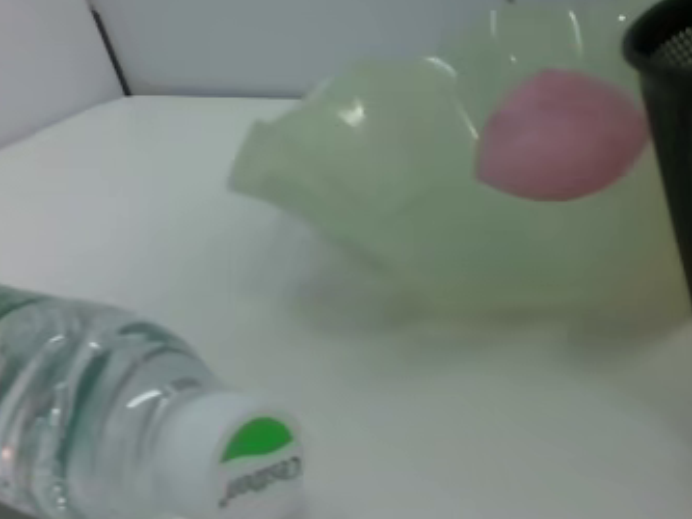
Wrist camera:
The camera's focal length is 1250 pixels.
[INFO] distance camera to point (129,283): 21.3 inches
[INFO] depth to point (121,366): 12.9 inches
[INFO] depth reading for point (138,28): 33.5 inches
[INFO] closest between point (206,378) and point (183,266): point (206,378)
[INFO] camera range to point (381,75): 20.6 inches
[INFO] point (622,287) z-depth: 15.0 inches
